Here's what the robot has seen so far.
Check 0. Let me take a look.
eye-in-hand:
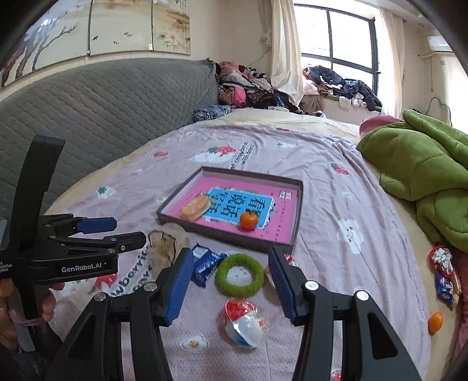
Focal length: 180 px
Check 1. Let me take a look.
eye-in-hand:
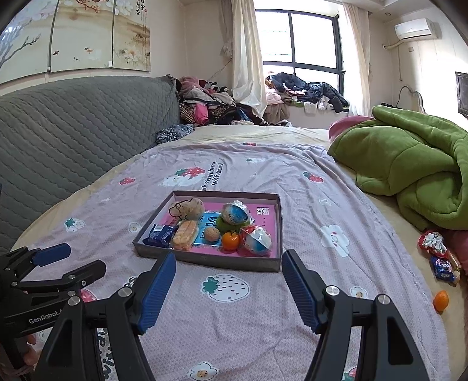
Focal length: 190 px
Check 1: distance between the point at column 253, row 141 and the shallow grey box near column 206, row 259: 947 millimeters
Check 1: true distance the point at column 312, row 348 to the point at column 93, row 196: 787 millimeters
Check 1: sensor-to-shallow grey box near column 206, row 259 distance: 325 millimeters
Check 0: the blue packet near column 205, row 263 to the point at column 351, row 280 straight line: 248 millimeters
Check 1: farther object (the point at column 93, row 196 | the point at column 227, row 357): the point at column 93, row 196
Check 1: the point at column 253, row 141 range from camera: 1153 millimeters
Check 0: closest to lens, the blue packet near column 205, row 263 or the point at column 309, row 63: the blue packet near column 205, row 263
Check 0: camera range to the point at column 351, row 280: 236 millimeters
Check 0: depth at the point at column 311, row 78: 2050 millimeters
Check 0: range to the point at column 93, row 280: 250 millimeters
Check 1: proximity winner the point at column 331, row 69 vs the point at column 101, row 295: the point at column 101, row 295
